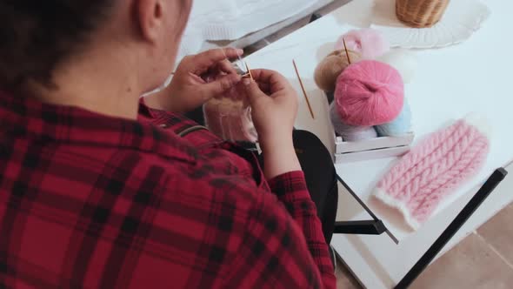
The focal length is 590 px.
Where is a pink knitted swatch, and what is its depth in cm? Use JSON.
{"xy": [435, 169], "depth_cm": 92.3}
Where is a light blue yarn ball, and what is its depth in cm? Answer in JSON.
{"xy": [397, 124], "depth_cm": 91.6}
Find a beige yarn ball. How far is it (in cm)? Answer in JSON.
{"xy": [333, 68], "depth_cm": 96.1}
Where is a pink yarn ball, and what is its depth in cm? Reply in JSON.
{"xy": [369, 93], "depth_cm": 87.4}
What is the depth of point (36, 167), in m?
0.568
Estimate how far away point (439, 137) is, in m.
0.954
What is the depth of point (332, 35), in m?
1.147
